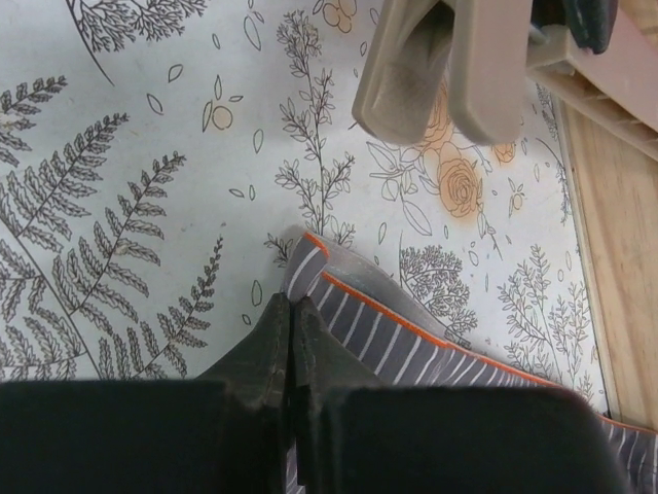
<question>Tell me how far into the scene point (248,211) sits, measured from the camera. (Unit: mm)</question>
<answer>About 149 millimeters</answer>
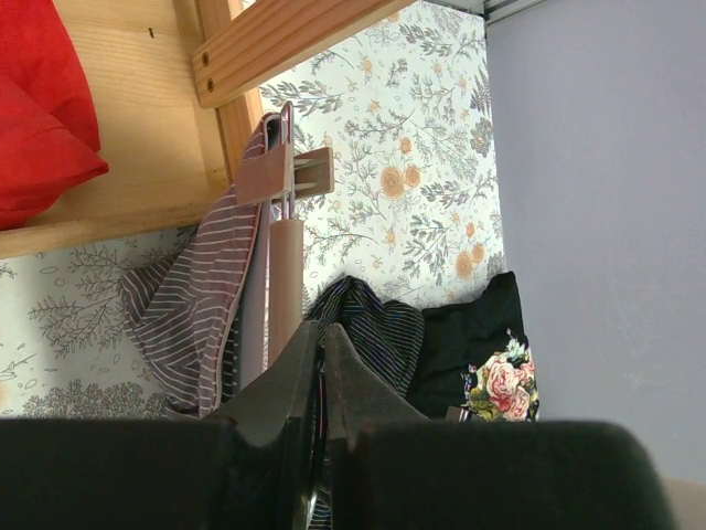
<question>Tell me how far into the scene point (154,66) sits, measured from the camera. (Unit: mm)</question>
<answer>About 380 millimeters</answer>
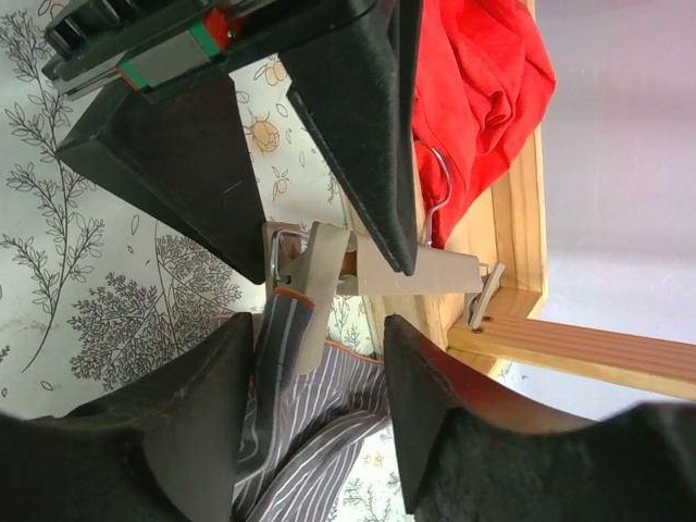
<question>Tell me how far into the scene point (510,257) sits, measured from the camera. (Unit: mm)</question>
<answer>About 507 millimeters</answer>
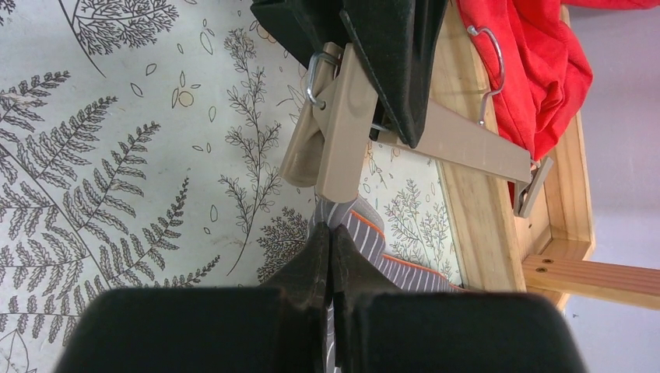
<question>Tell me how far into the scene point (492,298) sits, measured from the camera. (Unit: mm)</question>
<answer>About 33 millimeters</answer>
